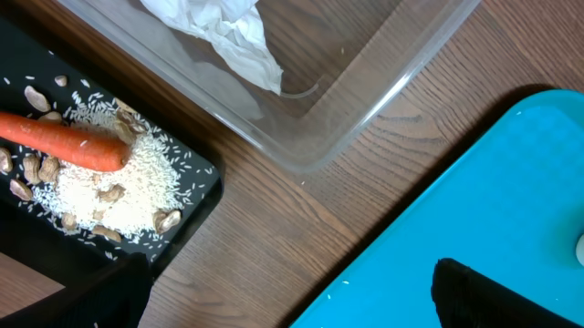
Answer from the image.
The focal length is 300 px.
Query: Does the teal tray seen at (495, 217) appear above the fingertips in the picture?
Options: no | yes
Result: yes
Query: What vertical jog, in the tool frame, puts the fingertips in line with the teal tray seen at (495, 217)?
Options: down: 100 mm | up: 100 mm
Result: down: 100 mm
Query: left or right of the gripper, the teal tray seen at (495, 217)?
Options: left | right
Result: right
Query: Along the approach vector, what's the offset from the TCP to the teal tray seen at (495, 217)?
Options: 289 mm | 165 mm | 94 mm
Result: 165 mm
